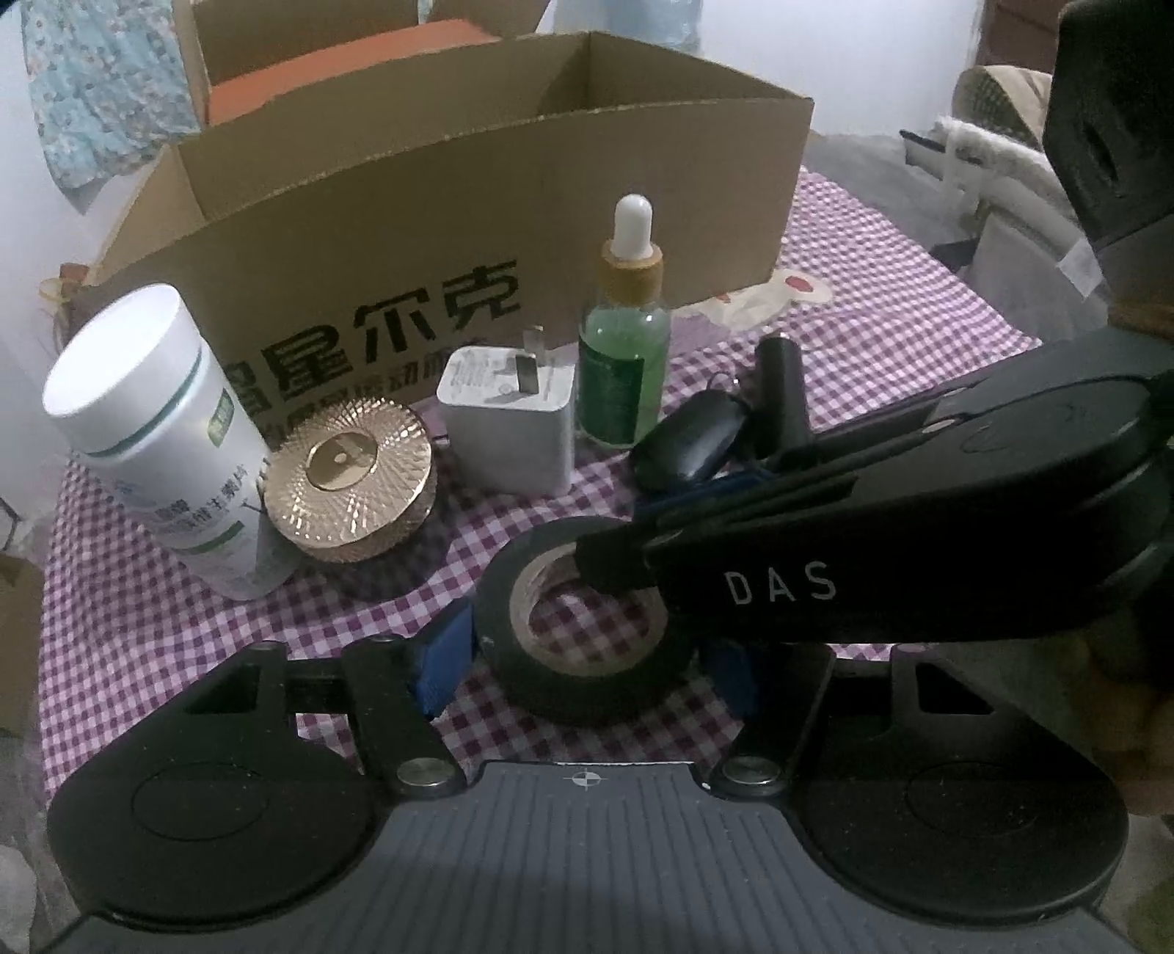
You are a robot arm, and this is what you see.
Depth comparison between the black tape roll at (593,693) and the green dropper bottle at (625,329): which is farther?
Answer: the green dropper bottle
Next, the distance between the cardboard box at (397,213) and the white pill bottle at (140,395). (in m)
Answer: 0.098 m
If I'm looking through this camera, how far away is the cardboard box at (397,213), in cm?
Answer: 15.5 cm
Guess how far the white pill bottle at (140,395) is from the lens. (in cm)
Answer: 9.8 cm
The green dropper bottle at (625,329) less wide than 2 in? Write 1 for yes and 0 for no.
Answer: 1
